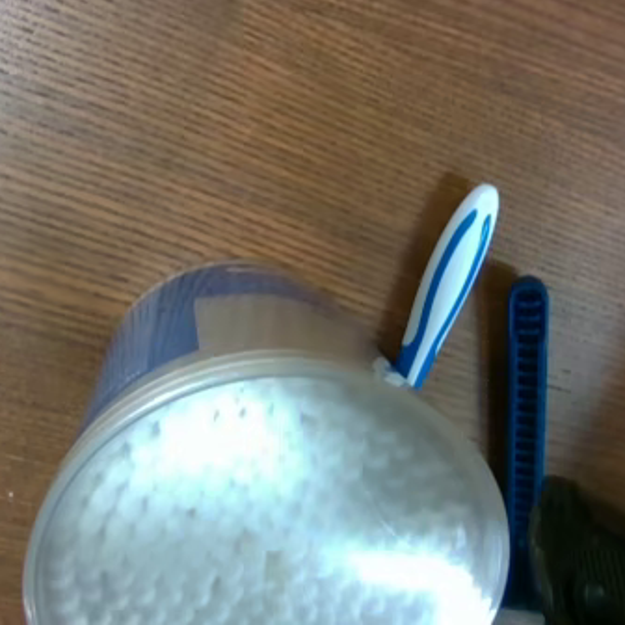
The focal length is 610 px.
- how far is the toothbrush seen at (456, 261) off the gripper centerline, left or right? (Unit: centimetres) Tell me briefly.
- Probably 5.9 cm right.
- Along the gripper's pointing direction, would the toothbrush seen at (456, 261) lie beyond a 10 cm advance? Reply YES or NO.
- NO
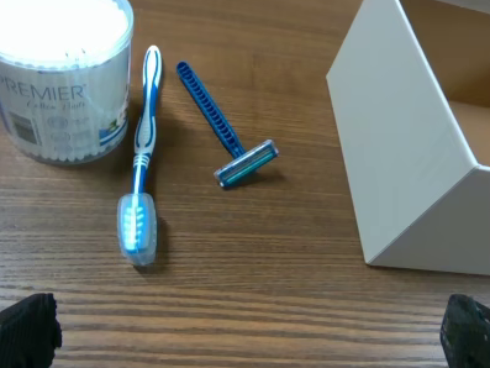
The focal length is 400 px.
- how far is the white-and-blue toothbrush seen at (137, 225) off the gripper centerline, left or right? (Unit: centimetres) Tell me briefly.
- Probably 5.9 cm left.
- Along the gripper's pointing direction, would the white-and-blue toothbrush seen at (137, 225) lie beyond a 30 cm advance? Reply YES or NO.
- NO
